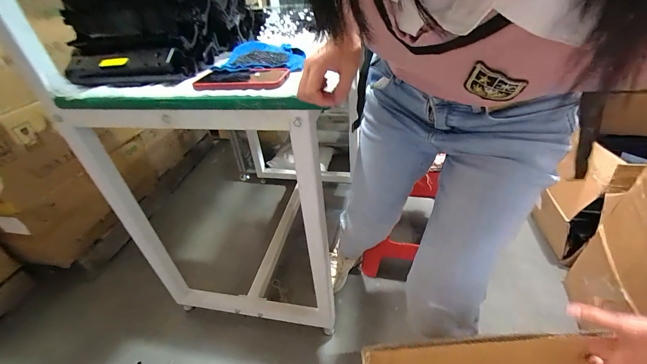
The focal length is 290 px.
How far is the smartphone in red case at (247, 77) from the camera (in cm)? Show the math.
Edges: (194, 81), (288, 78)
Real size ≈ 16.9 cm
Size in pixels = √((288 - 194)² + (81 - 78)²) = 94 px
Depth = focal length × real size / size in pixels = 290 × 16.9 / 94 = 52.1 cm
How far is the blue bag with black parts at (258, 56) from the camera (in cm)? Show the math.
Edges: (212, 66), (303, 65)
Real size ≈ 19.6 cm
Size in pixels = √((303 - 212)² + (66 - 65)²) = 91 px
Depth = focal length × real size / size in pixels = 290 × 19.6 / 91 = 62.5 cm
